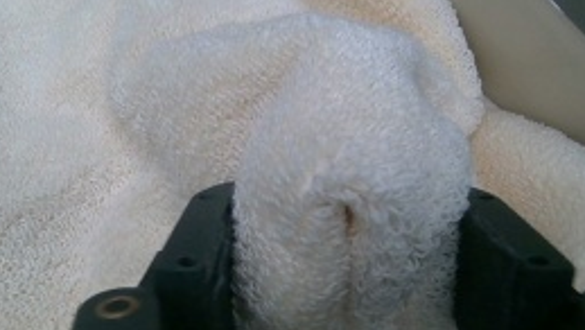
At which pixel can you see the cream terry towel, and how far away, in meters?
[39, 93], 0.129 meters

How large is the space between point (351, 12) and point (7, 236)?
103 millimetres

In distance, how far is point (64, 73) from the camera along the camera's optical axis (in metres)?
0.134

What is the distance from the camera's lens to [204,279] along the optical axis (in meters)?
0.070

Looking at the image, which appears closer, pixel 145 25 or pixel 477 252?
pixel 477 252

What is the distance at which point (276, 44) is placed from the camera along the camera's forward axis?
97 mm

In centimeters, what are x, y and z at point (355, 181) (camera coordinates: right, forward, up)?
(1.0, 7.6, -0.3)

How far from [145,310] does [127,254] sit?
0.121ft

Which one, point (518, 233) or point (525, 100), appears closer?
point (518, 233)

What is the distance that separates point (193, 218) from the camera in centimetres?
8.5

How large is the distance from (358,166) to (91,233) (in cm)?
6.2

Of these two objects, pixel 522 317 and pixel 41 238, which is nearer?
pixel 522 317

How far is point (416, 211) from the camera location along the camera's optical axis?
0.080m

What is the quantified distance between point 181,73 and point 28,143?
0.129 feet

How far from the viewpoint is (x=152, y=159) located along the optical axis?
0.357 ft

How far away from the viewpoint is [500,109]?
141 mm

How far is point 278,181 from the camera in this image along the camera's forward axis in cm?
8.0

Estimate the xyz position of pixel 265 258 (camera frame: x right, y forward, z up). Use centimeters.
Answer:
(-0.5, 8.1, -1.6)
